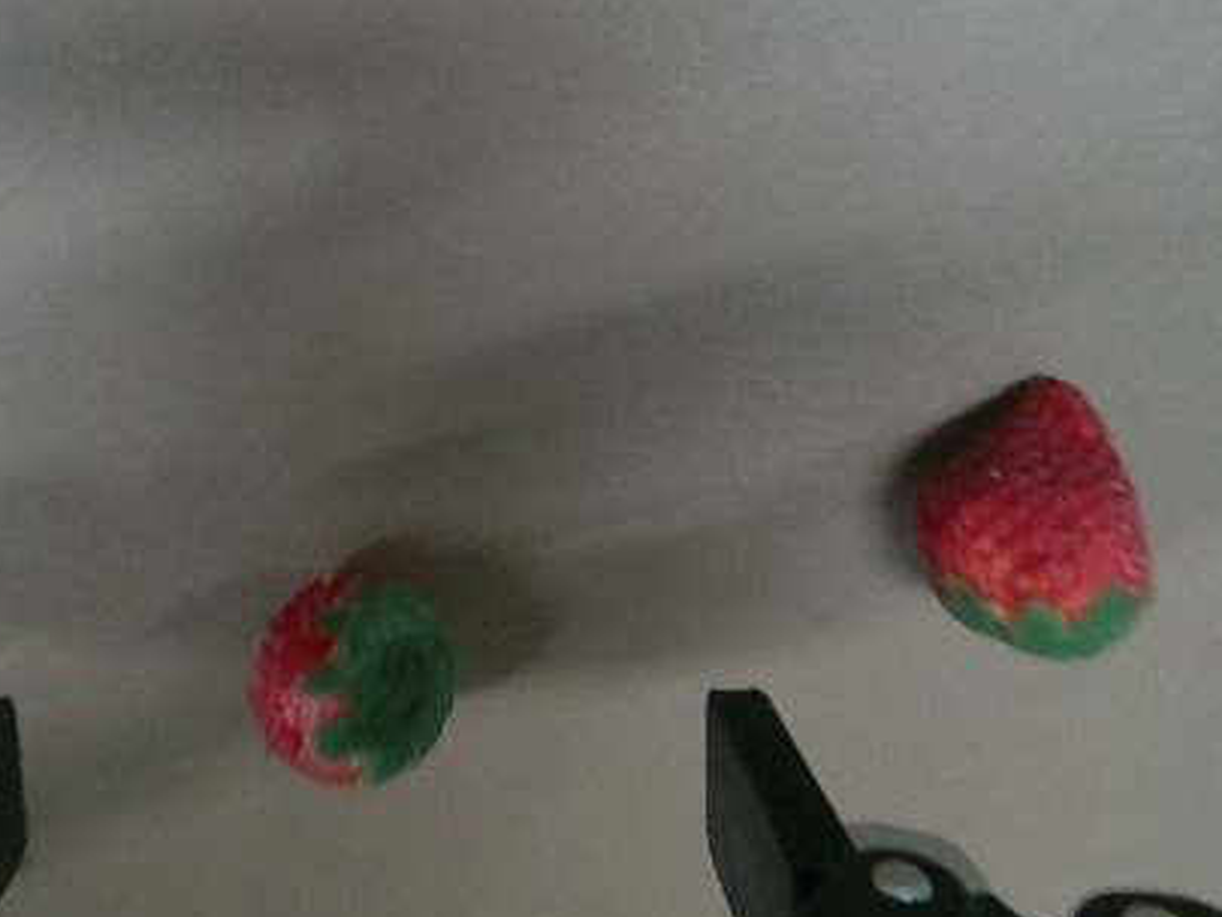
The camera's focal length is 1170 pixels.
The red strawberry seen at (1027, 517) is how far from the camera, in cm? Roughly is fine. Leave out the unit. 16
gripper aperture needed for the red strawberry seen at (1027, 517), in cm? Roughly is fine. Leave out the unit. 3
